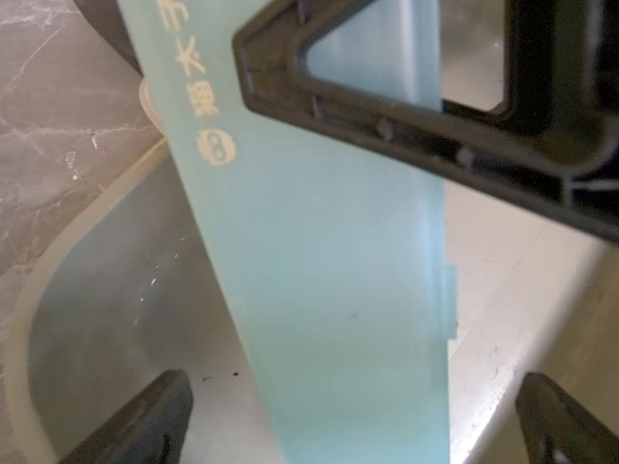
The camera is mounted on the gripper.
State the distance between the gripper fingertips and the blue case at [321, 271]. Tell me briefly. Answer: 31mm, roughly.
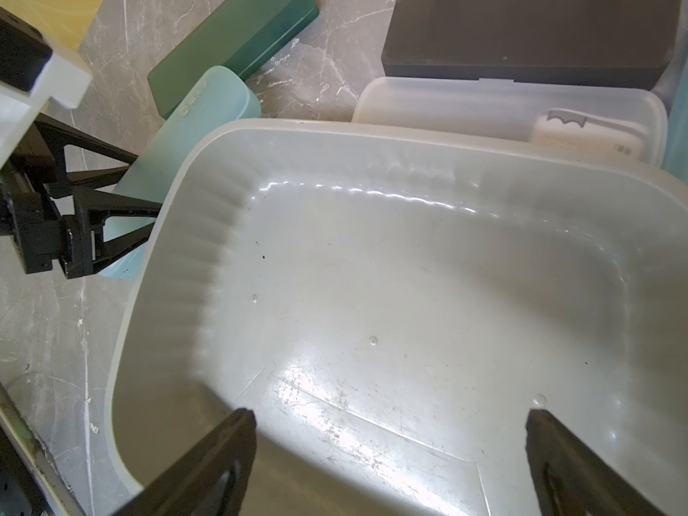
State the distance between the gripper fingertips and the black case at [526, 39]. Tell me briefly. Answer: 256mm, roughly.
